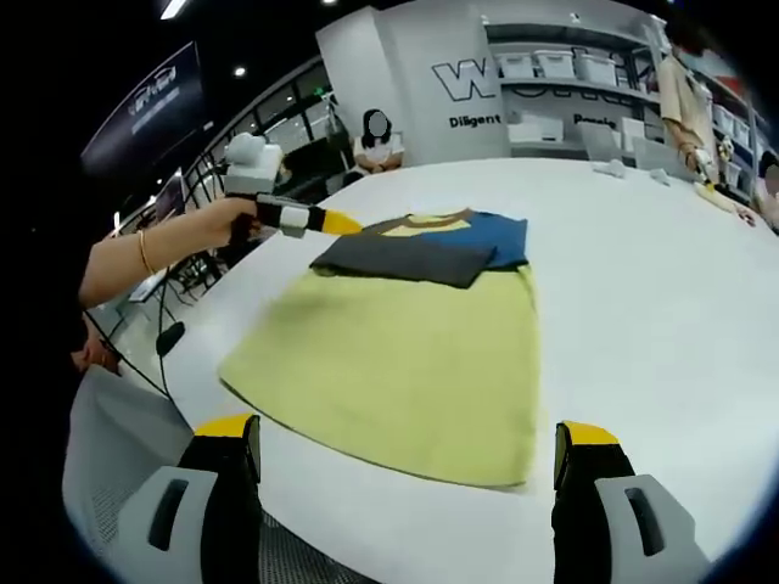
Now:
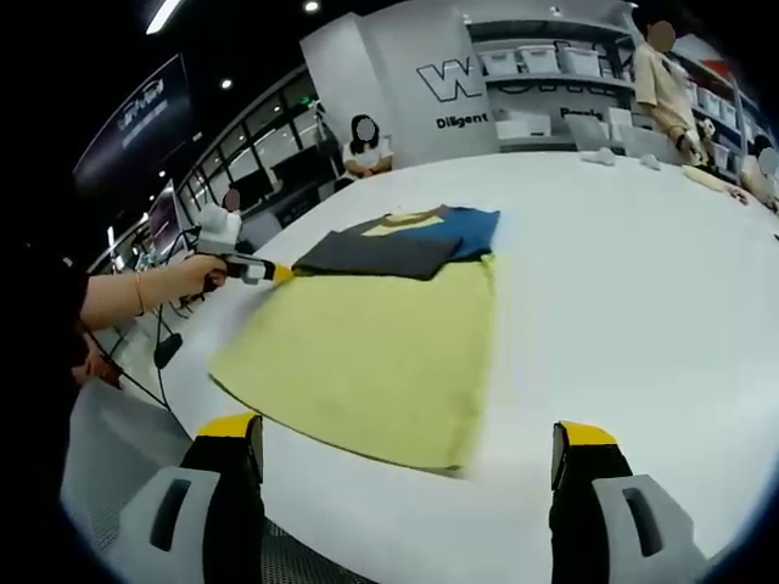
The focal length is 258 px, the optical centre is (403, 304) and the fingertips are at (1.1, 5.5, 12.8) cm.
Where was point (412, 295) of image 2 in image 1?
[446, 302]
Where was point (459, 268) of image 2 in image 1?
[495, 277]
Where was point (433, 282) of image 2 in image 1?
[470, 291]
